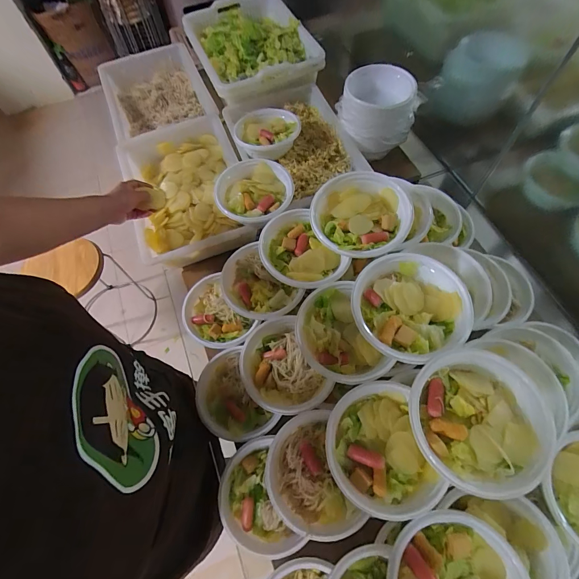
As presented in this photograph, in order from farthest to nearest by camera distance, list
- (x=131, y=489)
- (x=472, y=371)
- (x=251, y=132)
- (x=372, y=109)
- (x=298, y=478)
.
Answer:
(x=251, y=132) > (x=372, y=109) > (x=298, y=478) > (x=472, y=371) > (x=131, y=489)

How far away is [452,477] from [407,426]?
0.298ft

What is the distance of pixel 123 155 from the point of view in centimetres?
91.6

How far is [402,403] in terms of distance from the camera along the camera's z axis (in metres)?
0.498

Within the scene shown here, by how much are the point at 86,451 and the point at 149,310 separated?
5.641ft

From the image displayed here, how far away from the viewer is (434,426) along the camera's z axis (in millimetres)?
409

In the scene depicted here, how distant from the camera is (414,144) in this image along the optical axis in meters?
1.148

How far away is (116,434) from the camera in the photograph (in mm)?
244

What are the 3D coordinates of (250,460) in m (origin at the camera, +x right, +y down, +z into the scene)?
(-0.071, 0.313, 0.590)

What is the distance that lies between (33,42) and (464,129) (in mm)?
2477

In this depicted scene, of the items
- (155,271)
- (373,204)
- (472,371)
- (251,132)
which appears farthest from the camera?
(155,271)

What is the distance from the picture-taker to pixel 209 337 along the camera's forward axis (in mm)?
680

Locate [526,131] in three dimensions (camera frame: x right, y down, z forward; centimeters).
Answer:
(76.9, -51.1, 104.9)

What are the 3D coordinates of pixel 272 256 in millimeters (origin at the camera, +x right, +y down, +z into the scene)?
(-34, -64, 630)

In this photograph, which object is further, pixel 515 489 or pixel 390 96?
pixel 390 96

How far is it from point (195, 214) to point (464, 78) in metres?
0.942

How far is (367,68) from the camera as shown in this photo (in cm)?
104.7

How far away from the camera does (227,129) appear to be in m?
1.006

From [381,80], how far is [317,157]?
0.361 metres

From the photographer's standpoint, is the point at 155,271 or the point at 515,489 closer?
the point at 515,489

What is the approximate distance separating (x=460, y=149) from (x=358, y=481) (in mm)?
1158

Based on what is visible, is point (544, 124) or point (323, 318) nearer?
point (323, 318)

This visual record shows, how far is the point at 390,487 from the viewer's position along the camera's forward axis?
444 mm
